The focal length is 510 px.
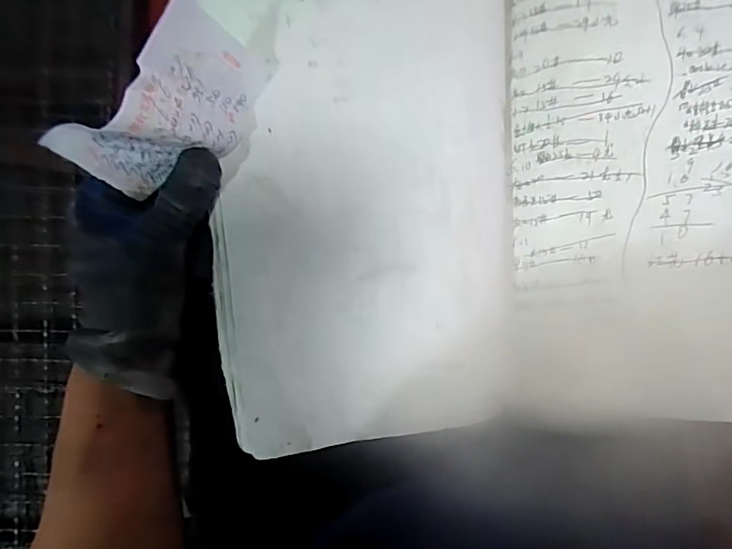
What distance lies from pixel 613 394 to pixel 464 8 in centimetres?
25.9

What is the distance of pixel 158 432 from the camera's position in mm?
310

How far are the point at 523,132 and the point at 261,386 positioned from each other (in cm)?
23.2

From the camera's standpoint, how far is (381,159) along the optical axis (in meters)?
0.310

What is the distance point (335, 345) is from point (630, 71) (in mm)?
249

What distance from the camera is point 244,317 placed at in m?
0.299

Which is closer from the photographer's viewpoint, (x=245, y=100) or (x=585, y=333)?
(x=245, y=100)

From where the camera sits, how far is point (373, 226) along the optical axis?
313mm

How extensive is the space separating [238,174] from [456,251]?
0.449 ft

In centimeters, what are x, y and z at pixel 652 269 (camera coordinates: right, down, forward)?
(18.9, -0.3, 32.4)

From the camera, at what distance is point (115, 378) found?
0.283 meters

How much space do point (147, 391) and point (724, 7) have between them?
0.407 m

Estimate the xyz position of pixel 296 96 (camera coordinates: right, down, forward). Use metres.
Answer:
(-0.039, -0.100, 0.302)

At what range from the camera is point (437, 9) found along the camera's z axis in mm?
308

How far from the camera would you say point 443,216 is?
31.7 centimetres

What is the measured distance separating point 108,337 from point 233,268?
74 millimetres

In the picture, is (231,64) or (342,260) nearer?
(231,64)

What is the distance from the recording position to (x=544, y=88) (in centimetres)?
32.9

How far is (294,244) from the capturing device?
30.5 centimetres

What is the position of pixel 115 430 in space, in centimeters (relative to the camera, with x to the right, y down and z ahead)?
(-14.0, 8.9, 29.4)
